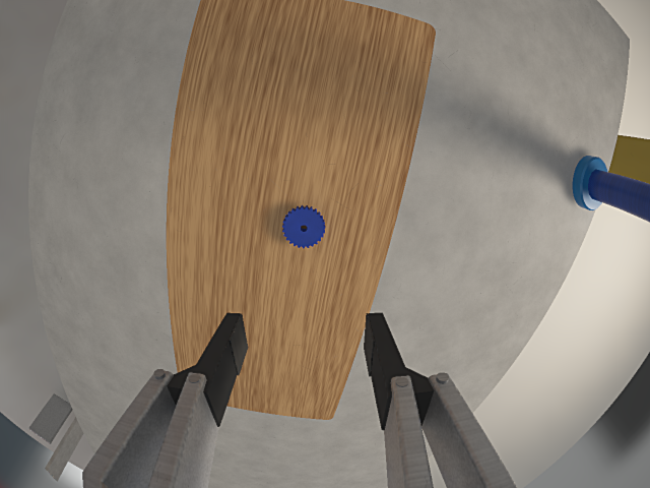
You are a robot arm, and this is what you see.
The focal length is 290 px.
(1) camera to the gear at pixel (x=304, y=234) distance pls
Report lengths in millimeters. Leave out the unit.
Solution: 340
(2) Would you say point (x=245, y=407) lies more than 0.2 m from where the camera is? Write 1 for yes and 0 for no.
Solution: 1
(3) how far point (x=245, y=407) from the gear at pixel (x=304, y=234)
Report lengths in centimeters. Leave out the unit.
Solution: 35.1
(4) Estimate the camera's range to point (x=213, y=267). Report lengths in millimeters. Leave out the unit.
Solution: 362
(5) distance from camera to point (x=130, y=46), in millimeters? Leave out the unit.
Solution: 254
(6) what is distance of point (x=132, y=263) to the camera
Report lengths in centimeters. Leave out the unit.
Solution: 35.6
